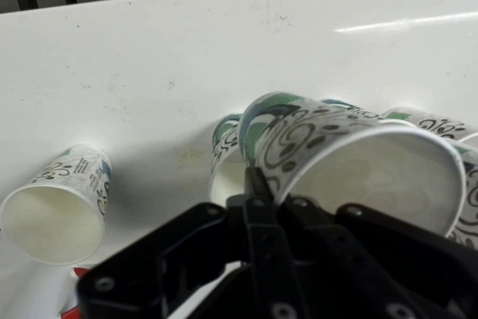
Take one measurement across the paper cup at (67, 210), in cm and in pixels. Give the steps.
Physical span ≈ 8.3 cm
Opposite edges: (38, 173), (96, 248)
Span in pixels = sqrt((96 - 38)^2 + (248 - 173)^2) = 95 px
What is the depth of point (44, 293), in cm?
37.4
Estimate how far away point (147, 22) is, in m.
0.316
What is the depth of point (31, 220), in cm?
30.1
